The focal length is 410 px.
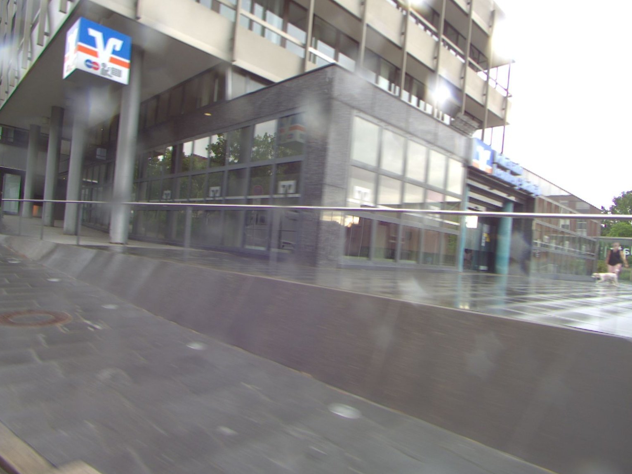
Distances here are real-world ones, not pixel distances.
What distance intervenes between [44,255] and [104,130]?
13991 millimetres

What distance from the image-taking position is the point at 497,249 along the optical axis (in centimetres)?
1611

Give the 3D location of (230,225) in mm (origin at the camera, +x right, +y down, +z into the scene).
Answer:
(-2231, -298, 10635)

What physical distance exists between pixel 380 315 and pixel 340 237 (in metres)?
4.31

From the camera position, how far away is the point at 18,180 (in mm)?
24893

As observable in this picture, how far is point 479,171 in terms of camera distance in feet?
40.9

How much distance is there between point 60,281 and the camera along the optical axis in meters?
7.05

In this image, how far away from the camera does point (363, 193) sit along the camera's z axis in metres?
8.71

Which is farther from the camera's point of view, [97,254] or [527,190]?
[527,190]

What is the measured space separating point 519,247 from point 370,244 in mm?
9939

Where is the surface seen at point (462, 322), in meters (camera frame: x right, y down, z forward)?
(1.31, 0.74, 3.66)

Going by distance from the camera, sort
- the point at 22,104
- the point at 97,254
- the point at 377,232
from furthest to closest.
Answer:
1. the point at 22,104
2. the point at 377,232
3. the point at 97,254

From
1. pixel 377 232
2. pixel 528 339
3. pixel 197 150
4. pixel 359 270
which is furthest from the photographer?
pixel 197 150

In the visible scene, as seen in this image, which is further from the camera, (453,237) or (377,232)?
(453,237)

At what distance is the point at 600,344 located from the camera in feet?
10.3

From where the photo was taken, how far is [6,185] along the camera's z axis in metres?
24.4

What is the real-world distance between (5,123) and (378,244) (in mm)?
21361

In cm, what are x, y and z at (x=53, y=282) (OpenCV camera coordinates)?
(-448, 74, 686)

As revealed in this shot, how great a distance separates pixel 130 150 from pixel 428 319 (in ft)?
30.9

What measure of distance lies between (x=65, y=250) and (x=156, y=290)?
347 cm

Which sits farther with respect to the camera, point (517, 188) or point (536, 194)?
point (536, 194)

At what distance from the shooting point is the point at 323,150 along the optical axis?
805cm

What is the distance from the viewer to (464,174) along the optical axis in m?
11.9
